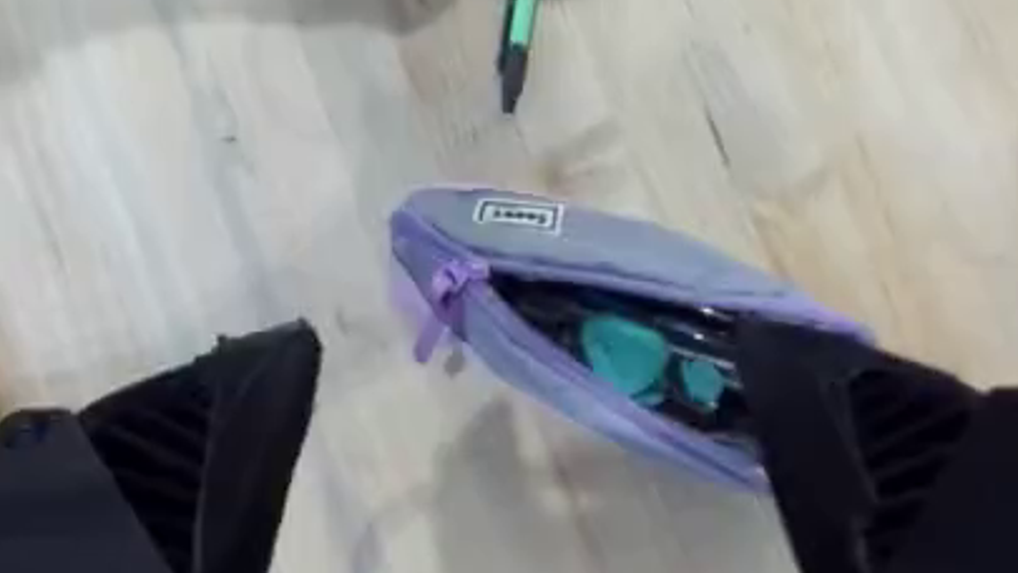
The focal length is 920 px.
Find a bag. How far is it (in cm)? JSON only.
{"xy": [559, 332], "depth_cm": 41.4}
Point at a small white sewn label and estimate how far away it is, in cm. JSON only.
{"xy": [526, 214], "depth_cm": 40.3}
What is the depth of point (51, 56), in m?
0.488
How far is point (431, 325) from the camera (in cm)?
44.9
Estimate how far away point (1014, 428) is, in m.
0.135
